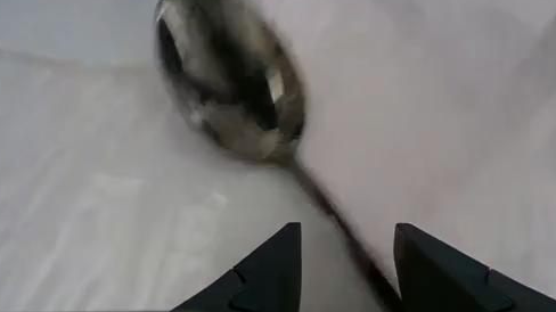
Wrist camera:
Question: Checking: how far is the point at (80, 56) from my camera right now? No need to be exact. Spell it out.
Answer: Fifteen centimetres.

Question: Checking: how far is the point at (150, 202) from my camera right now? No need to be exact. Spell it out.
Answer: Twelve centimetres.

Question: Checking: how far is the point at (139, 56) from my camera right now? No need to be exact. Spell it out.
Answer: Fifteen centimetres.

